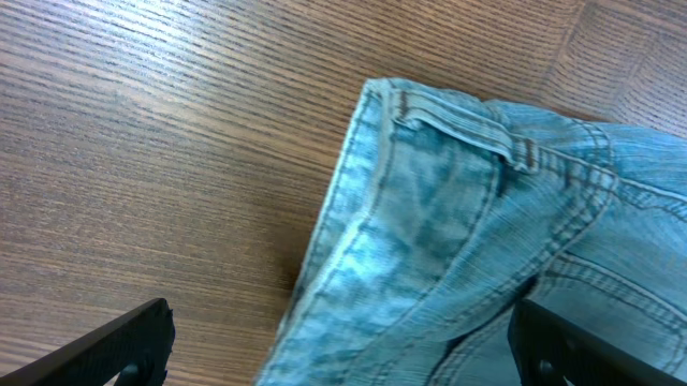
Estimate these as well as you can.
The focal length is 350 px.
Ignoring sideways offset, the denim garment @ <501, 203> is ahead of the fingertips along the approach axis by 4.4 cm.
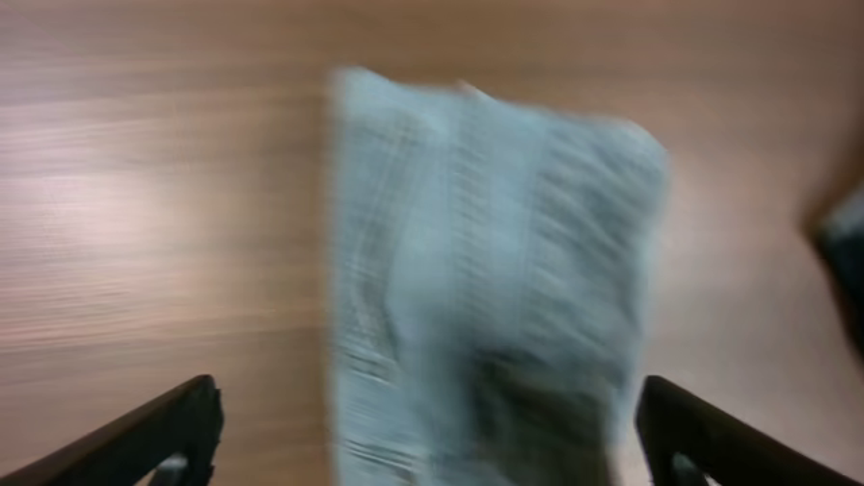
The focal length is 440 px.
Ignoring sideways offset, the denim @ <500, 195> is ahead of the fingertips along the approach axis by 20.9 cm.
